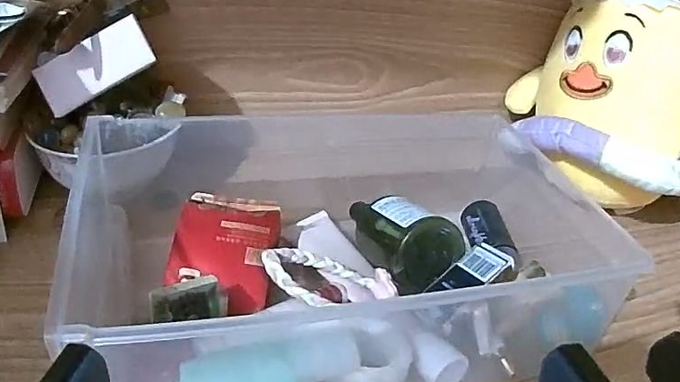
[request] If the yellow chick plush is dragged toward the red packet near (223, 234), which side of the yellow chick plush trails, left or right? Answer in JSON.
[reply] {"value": "right"}
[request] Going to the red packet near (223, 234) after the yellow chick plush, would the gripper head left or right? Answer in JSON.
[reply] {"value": "left"}
